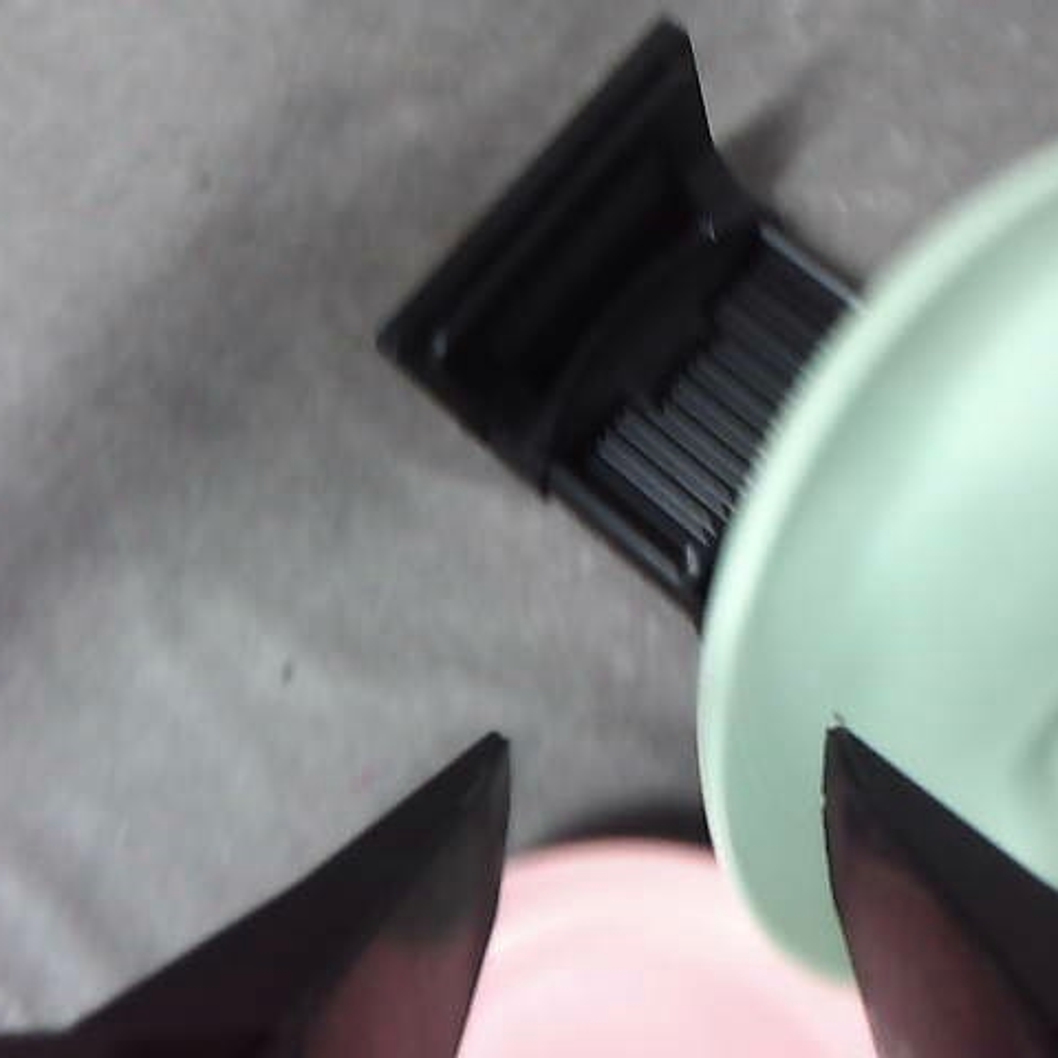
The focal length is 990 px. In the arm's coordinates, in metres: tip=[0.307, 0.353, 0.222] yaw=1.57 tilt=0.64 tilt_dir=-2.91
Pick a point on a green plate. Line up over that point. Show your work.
Green plate: at (1032, 549)
Spot straight below the gripper: (715, 770)
Gap right in the picture ≈ 0.070 m
Gap up in the picture ≈ 0.053 m
Picture right, in the arm's axes = (cos(yaw), sin(yaw)) = (cos(1.57), sin(1.57)) = (0.001, 1.000)
Picture up, in the arm's axes = (-sin(yaw), cos(yaw)) = (-1.000, 0.001)
Move = gap right · picture right + gap up · picture up = 0.070 · (0.001, 1.000) + 0.053 · (-1.000, 0.001) = (-0.053, 0.070) m
New position = tip + move = (0.307, 0.353) + (-0.053, 0.070) = (0.254, 0.423) m
Length of the move = √((-0.053)² + 0.070²) = 0.088 m
Lined up before the move (within 0.02 m)? 0.088 ≥ 0.02, so no
